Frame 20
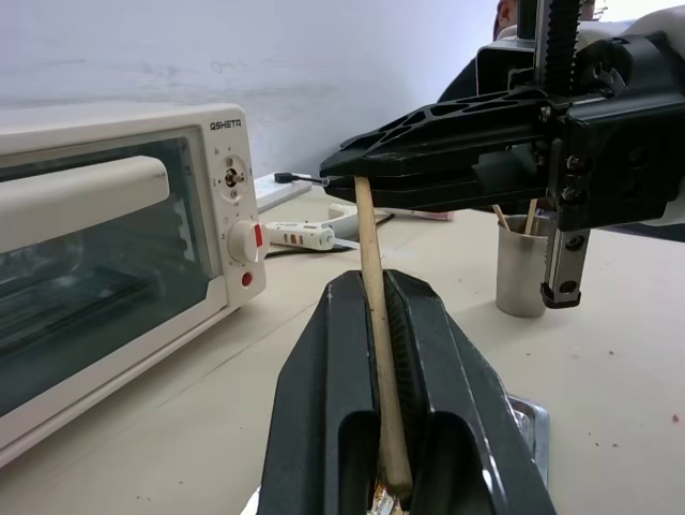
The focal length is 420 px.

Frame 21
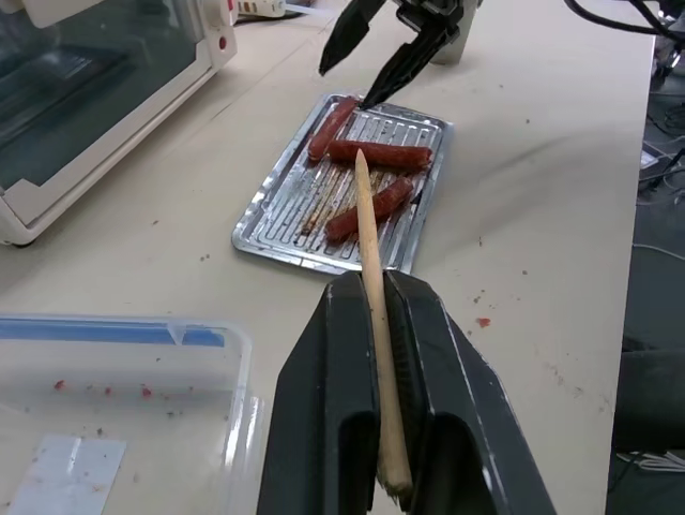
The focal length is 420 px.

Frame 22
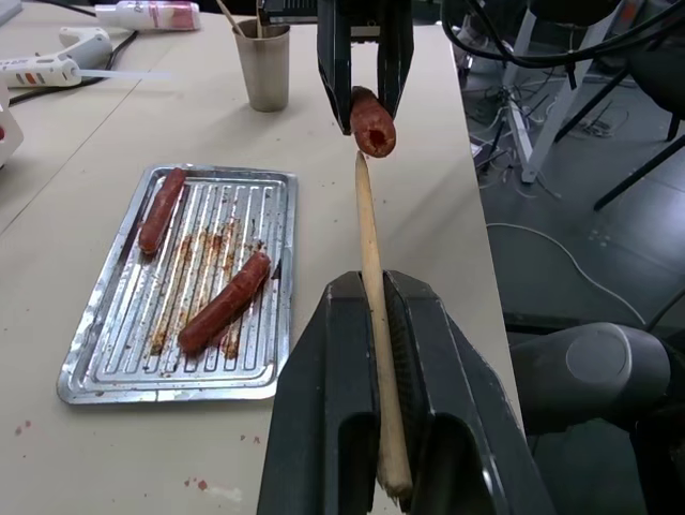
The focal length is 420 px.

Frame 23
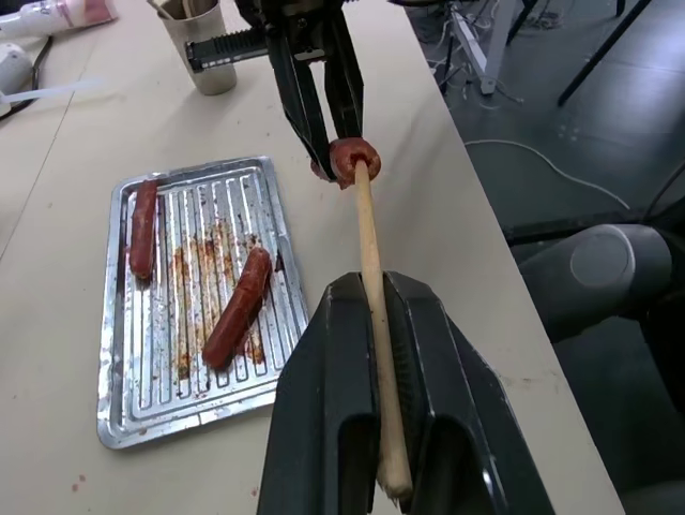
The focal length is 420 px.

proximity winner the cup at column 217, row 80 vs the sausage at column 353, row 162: the sausage
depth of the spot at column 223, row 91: 18.0 inches
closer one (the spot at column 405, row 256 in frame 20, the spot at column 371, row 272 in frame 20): the spot at column 371, row 272 in frame 20
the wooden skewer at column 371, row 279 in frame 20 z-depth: 3.7 inches
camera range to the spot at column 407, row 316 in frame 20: 2.9 inches
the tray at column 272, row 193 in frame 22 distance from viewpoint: 14.9 inches
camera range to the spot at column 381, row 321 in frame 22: 3.2 inches
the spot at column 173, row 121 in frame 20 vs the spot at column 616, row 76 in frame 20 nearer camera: the spot at column 616, row 76 in frame 20
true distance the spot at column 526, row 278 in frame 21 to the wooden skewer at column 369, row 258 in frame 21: 9.3 inches
